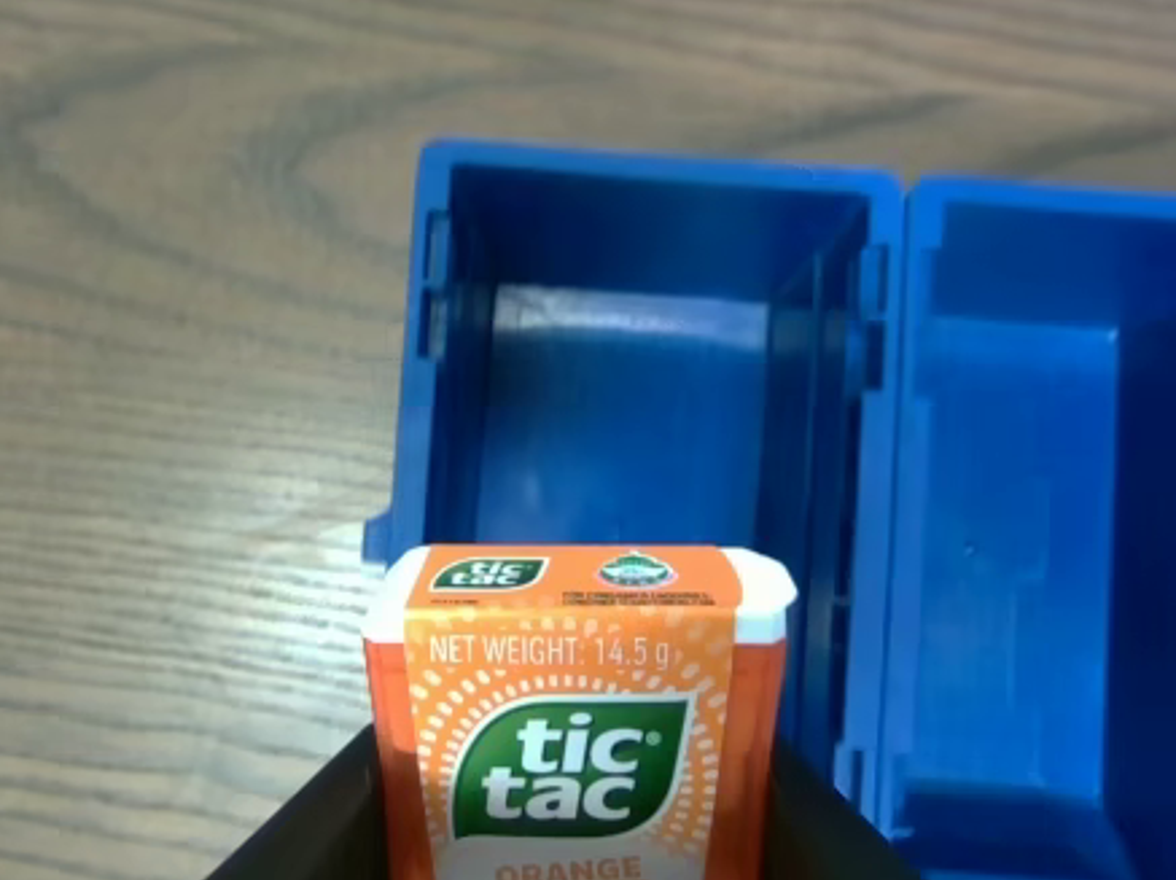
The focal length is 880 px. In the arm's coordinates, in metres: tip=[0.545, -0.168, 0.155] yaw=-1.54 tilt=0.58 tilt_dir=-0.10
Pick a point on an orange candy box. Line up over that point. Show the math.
Orange candy box: at (582, 746)
Where the gripper would land: (559, 785)
Offset right in the picture ~ 0.001 m
Offset up in the picture ~ 0.010 m
Picture right, in the arm's axes = (cos(yaw), sin(yaw)) = (cos(-1.54), sin(-1.54)) = (0.031, -1.000)
Picture up, in the arm's axes = (-sin(yaw), cos(yaw)) = (1.000, 0.031)
Move = offset right * picture right + offset up * picture up = 0.001 * (0.031, -1.000) + 0.010 * (1.000, 0.031) = (0.010, -0.001) m
Target = tip + move = (0.545, -0.168) + (0.010, -0.001) = (0.555, -0.169) m
Length of the move = sqrt(0.010**2 + (-0.001)**2) = 0.010 m
Lined up before moving (within 0.02 m)? 0.010 < 0.02, so yes
